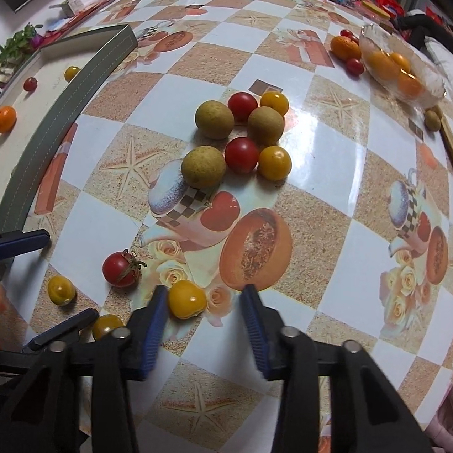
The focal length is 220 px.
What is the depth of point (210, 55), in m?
0.163
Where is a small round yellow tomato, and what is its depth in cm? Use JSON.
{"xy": [187, 299], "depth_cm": 11.5}
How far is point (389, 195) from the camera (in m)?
0.122
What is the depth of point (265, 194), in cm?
13.5
